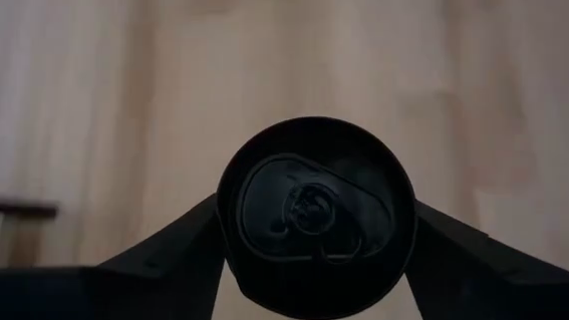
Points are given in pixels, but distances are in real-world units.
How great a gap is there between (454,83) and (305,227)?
22.4 centimetres

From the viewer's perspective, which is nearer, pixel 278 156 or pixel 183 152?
pixel 278 156

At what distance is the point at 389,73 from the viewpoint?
0.853 feet

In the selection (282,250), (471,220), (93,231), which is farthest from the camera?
(93,231)

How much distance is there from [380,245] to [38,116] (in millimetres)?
309

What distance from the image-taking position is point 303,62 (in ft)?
0.880

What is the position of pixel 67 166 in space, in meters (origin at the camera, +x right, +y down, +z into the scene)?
(-0.177, 0.005, 0.265)

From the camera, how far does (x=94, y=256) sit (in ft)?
0.811

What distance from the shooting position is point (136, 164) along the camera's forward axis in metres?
0.261

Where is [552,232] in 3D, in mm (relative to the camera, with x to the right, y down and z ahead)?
(189, 51, 224)

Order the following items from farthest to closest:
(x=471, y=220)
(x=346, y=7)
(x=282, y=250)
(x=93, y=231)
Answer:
(x=346, y=7) > (x=93, y=231) > (x=471, y=220) > (x=282, y=250)

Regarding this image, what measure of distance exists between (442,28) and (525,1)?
0.074 metres

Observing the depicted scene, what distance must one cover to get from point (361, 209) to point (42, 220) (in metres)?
0.272

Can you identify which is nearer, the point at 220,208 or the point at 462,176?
the point at 220,208

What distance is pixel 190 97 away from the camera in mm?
270

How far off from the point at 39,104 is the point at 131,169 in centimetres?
10.7

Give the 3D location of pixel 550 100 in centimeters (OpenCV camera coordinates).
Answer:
(20.5, -4.6, 24.5)

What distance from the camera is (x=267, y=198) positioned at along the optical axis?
91 millimetres

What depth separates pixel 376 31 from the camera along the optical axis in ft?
0.883

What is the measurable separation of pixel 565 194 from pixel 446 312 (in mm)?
223

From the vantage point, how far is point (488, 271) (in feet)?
0.209

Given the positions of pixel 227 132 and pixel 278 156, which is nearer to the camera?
pixel 278 156

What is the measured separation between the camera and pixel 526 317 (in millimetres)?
56
